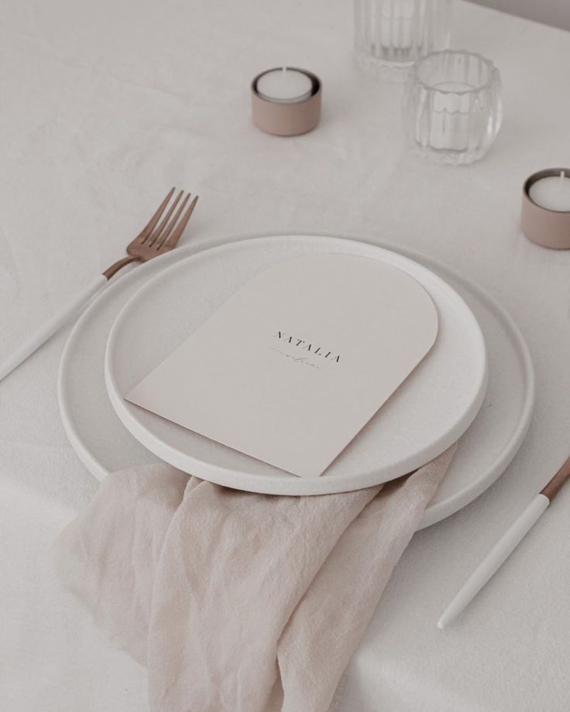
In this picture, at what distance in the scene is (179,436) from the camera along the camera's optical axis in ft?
2.22

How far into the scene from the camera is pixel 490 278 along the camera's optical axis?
2.93 ft

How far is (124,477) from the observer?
2.15ft

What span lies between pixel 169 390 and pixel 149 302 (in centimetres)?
11

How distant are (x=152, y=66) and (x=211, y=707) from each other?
85cm

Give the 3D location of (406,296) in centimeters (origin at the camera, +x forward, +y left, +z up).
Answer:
(78, -10, 5)

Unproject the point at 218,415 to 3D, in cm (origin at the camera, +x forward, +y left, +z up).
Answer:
(69, 5, -4)

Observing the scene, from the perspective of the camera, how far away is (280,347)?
742 millimetres

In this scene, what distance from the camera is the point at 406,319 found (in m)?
0.77

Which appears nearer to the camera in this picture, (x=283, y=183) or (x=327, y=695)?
(x=327, y=695)

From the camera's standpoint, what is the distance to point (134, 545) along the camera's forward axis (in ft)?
2.11

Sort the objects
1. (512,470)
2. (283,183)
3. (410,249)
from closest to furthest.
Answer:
1. (512,470)
2. (410,249)
3. (283,183)

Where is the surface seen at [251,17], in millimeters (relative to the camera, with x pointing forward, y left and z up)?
(1279, 45, 454)

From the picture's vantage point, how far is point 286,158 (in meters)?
1.05

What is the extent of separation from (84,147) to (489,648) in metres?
0.73

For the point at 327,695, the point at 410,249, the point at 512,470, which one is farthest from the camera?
the point at 410,249

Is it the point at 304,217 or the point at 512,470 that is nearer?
the point at 512,470

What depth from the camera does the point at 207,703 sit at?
0.62m

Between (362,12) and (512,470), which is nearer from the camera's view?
(512,470)

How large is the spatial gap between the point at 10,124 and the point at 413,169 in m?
0.48

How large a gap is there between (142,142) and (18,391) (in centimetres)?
41

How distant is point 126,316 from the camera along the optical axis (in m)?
0.77

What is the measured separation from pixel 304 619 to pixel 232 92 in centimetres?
75
